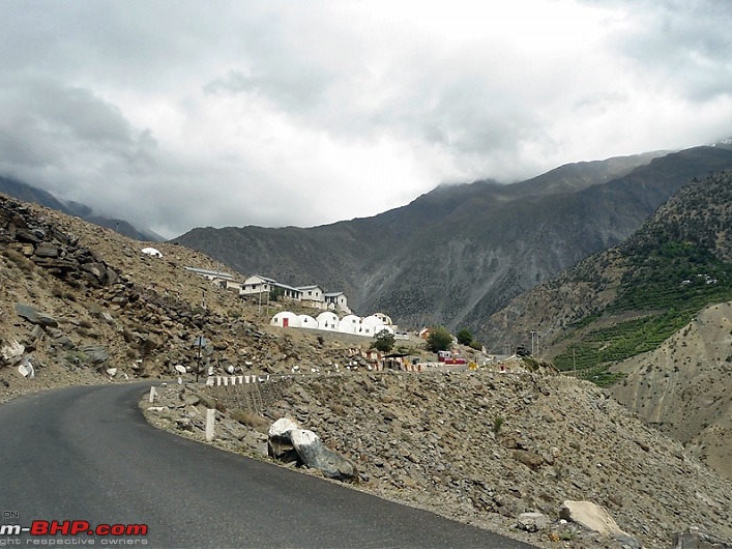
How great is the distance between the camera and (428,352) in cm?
6584

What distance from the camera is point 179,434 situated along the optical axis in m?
12.3

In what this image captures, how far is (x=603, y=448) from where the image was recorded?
37283 mm

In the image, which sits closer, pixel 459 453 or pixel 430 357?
pixel 459 453

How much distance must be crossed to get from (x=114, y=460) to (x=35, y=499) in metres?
2.15

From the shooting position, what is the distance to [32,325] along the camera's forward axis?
80.6ft

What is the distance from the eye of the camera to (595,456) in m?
35.1

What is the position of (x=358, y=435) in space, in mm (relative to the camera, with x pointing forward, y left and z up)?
(22622, 315, -7076)

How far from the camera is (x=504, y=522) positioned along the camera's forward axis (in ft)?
26.1

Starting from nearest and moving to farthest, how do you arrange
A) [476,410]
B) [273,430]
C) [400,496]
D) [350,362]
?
[400,496] < [273,430] < [476,410] < [350,362]

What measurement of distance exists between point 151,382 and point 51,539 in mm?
21286

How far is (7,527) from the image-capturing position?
6.04 metres

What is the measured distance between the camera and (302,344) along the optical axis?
1693 inches

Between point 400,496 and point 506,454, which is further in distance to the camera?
point 506,454

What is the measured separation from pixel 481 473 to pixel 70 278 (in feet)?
87.3

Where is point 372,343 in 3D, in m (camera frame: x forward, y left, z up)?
(58.71, -0.72, -7.87)

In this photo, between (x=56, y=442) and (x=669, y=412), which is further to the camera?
(x=669, y=412)

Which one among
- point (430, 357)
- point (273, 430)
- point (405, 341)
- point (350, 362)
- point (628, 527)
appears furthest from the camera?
point (405, 341)

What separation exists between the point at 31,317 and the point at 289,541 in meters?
24.3

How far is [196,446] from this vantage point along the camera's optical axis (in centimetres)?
1083

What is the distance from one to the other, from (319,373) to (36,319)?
53.6ft

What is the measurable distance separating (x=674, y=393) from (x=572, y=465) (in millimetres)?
57802

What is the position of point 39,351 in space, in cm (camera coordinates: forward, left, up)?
(2345, 1480, -351)
